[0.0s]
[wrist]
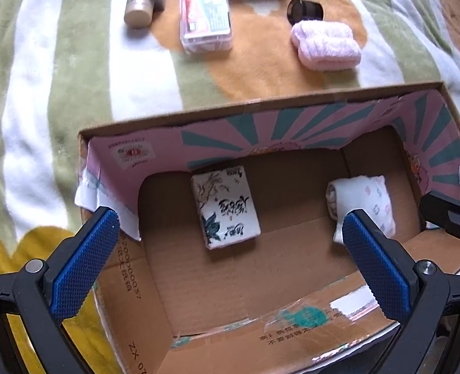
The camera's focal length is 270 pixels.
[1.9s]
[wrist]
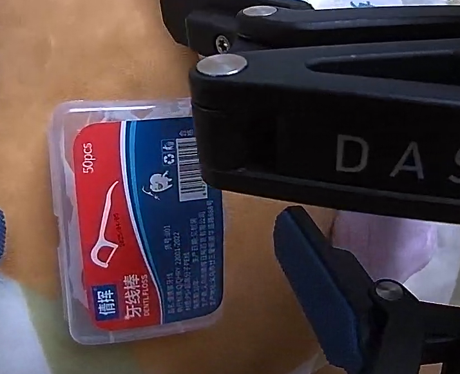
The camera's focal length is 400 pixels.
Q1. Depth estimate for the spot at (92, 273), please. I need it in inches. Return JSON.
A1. {"result_in": 4.2}

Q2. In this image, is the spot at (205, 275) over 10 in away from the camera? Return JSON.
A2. {"result": false}

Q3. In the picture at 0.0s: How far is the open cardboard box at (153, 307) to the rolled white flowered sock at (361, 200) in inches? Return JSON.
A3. {"result_in": 8.4}

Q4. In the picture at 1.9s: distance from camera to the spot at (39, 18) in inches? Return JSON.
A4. {"result_in": 4.2}

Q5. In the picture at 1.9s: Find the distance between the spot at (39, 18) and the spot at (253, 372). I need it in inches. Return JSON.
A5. {"result_in": 7.2}

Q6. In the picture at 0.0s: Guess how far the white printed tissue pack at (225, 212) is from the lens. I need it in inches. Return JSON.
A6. {"result_in": 9.2}

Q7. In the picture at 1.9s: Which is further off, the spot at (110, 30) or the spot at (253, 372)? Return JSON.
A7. {"result": "spot at (253, 372)"}

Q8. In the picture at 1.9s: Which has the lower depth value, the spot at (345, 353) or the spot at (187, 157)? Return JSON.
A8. {"result": "spot at (345, 353)"}

